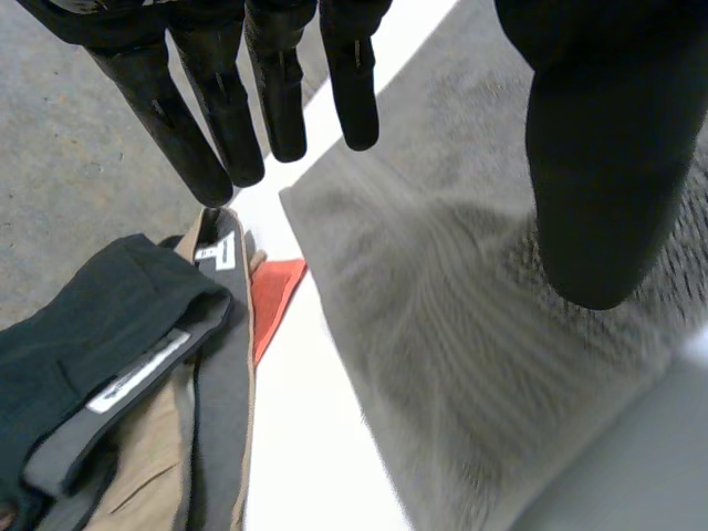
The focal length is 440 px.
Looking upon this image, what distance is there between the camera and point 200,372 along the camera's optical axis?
31.6 centimetres

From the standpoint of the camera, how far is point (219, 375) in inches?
12.10

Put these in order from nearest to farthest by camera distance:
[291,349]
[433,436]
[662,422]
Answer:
[662,422] → [433,436] → [291,349]

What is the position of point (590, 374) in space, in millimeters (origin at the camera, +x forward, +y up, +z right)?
(148, -36, 81)

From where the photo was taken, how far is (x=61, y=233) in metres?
0.575

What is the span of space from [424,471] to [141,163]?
57.9 cm

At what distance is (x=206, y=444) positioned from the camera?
0.278 m

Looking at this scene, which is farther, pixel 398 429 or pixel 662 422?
pixel 398 429

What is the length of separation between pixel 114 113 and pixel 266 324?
429mm

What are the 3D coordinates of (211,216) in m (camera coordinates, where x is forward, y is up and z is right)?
(0.464, 0.057, -0.153)

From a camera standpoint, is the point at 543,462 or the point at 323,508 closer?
the point at 543,462

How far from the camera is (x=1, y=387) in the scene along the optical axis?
0.291 meters

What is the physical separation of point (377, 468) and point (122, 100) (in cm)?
58.5

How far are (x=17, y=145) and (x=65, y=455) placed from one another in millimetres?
460

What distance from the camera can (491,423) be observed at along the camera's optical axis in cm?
16.4

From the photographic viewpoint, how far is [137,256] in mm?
403

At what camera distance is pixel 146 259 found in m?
0.392
